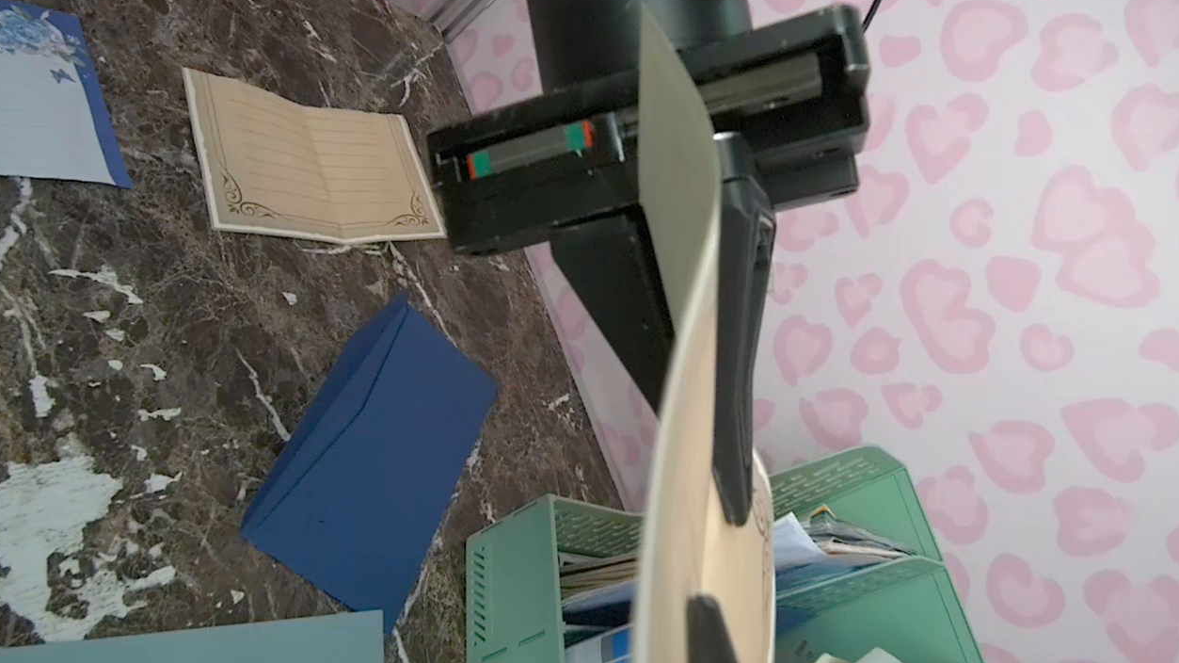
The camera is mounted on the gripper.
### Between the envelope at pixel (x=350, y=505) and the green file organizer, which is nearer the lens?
the envelope

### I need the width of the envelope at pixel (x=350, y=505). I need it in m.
0.122m

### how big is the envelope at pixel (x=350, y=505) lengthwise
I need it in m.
0.208m

